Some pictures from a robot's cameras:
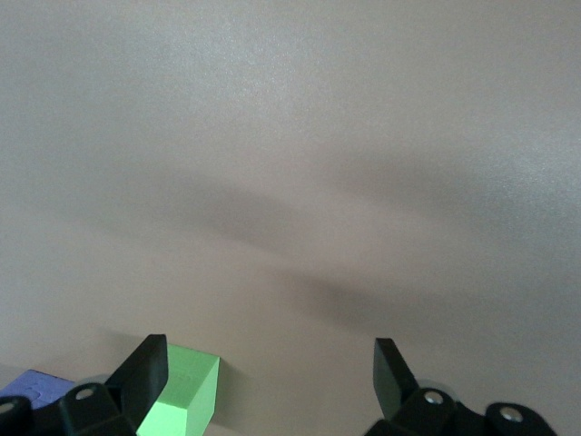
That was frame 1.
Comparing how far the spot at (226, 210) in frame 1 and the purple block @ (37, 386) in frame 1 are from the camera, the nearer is the spot at (226, 210) in frame 1.
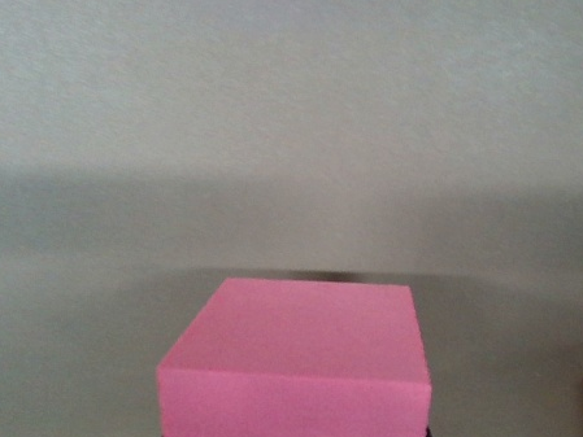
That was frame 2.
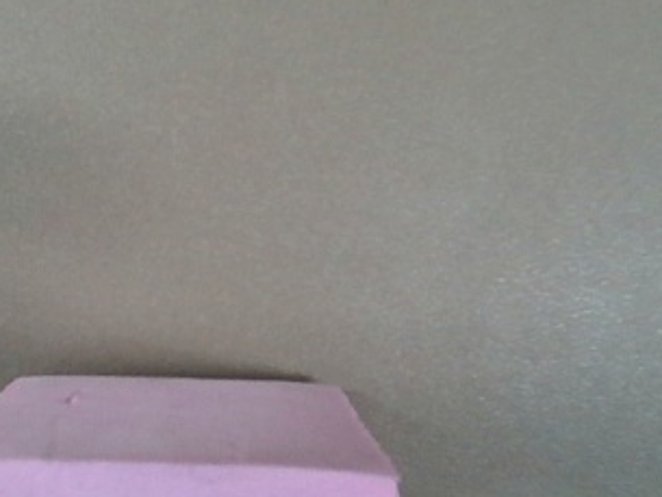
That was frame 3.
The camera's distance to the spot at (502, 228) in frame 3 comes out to eighteen centimetres.
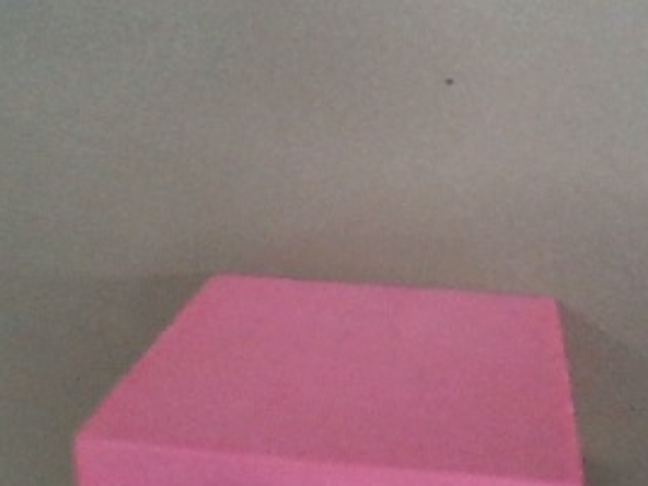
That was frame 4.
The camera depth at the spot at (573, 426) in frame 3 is eighteen centimetres.
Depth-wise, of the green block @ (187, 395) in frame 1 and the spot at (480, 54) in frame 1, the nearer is the spot at (480, 54) in frame 1.
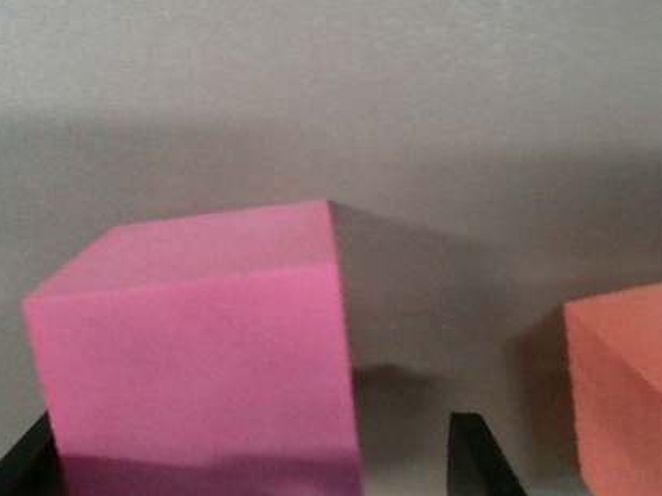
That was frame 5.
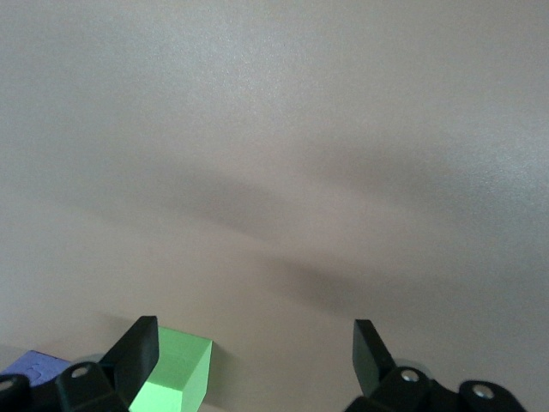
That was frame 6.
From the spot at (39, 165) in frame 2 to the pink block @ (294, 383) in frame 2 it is fourteen centimetres.
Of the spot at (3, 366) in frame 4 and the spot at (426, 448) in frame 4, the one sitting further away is the spot at (3, 366) in frame 4.
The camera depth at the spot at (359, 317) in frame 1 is twenty-six centimetres.
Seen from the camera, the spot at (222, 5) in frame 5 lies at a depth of fifteen centimetres.
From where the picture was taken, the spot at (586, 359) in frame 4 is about sixteen centimetres away.
